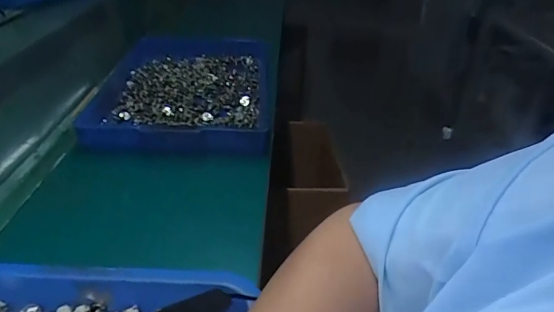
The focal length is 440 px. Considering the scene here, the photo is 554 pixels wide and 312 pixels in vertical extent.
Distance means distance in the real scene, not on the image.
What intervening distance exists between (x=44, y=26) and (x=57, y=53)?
38.4 cm

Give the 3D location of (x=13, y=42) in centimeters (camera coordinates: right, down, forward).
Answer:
(-88.8, -38.1, 146.6)

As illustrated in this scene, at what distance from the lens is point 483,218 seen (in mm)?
240

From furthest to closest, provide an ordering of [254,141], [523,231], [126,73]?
[126,73]
[254,141]
[523,231]

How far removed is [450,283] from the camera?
242 mm

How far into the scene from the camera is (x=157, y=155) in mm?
650

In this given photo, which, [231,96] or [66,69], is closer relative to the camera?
[231,96]

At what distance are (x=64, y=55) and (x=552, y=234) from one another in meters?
1.177

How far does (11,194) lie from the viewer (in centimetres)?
56.0

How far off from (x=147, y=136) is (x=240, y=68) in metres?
0.343

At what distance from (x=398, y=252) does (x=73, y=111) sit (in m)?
0.639

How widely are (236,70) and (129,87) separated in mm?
218

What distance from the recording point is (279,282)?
0.340m

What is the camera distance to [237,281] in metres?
0.404

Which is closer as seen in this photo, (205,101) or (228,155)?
(228,155)

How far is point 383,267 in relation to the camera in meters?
0.335

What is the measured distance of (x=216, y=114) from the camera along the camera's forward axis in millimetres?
749

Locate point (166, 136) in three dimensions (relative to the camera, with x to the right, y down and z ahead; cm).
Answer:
(-16.1, -2.8, 63.2)

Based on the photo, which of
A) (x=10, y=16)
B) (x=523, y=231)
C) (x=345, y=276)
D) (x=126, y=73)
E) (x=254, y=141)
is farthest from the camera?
(x=10, y=16)

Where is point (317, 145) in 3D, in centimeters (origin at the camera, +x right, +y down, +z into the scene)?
(14.1, -3.5, 152.9)

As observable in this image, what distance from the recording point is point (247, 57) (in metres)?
0.948

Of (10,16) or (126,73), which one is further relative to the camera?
(10,16)

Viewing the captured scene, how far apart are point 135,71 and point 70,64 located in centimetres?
35.8
